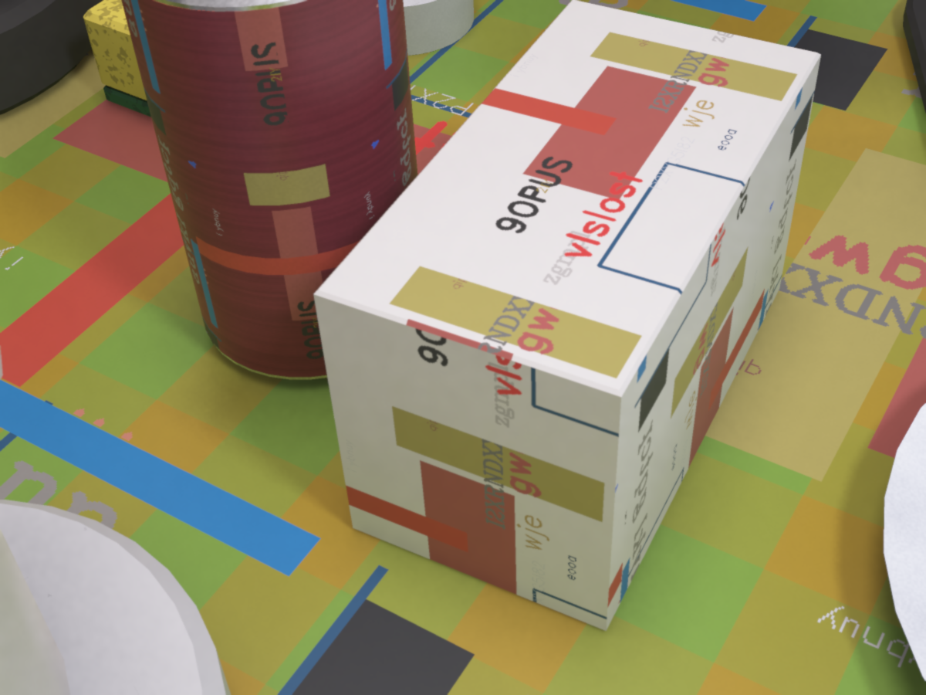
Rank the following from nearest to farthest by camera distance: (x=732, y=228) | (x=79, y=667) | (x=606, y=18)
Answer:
(x=79, y=667) < (x=732, y=228) < (x=606, y=18)

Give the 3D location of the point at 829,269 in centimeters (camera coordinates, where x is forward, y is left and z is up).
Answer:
(37.9, -11.0, 2.3)

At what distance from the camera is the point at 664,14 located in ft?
1.600

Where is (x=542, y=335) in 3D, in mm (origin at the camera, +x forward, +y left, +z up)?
(248, -16, 2)

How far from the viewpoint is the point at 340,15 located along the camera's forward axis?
279mm

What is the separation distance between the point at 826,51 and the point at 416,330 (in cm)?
27.6

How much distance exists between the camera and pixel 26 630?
218mm

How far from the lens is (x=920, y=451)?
12.03 inches

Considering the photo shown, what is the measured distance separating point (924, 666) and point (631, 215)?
11.3 cm

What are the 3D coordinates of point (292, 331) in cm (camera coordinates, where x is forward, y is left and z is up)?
(33.7, 4.5, 0.4)

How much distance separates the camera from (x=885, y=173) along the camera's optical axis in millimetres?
411

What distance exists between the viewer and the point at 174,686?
24.7cm

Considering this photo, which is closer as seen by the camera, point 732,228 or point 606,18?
point 732,228

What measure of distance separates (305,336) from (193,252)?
37 millimetres

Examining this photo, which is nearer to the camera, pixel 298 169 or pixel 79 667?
pixel 79 667

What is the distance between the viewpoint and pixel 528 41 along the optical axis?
47.8 centimetres

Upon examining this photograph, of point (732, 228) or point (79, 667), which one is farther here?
point (732, 228)

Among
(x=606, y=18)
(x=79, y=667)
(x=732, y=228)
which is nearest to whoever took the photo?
(x=79, y=667)

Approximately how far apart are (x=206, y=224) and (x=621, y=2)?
241mm

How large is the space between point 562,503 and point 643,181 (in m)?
0.074

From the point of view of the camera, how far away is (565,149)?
292 mm

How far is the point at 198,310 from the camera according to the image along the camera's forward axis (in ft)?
1.239

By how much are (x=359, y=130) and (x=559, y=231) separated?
0.200ft
